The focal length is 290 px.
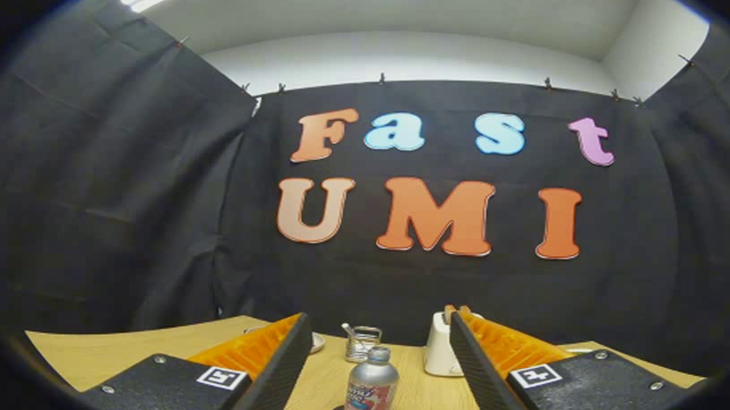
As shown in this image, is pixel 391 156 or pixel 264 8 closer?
pixel 391 156

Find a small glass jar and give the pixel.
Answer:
[362, 342]

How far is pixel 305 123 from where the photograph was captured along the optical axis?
123.1 cm

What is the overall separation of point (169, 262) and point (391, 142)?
1002 mm

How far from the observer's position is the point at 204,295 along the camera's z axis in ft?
3.329

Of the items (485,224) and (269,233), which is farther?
(269,233)

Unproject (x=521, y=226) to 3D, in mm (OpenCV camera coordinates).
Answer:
(507, 75, 853)

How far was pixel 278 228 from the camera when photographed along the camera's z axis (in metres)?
1.127

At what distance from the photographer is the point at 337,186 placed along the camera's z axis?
1.094m

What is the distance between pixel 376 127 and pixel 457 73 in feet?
1.827

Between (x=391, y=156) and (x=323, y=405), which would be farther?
(x=391, y=156)

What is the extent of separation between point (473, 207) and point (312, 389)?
0.770m

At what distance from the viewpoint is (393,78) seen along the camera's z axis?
1303 mm

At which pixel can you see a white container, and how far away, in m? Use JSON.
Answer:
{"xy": [439, 346], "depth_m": 0.537}

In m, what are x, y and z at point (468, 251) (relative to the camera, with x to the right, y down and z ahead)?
(0.328, 0.167, 0.885)

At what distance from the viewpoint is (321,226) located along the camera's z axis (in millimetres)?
1068

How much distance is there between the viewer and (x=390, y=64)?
52.82 inches

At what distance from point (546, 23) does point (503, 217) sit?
4.340 feet

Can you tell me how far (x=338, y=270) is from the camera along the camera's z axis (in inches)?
39.35
